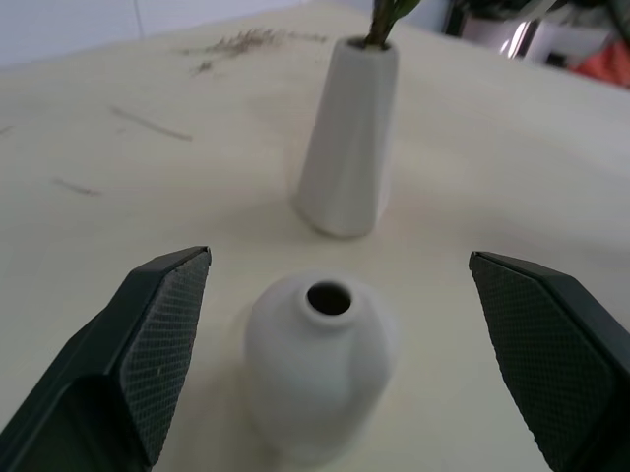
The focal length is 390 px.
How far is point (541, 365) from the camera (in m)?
0.072
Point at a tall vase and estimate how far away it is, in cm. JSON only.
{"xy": [342, 196], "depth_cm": 28.6}
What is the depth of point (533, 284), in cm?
7.6
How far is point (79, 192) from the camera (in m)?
0.322
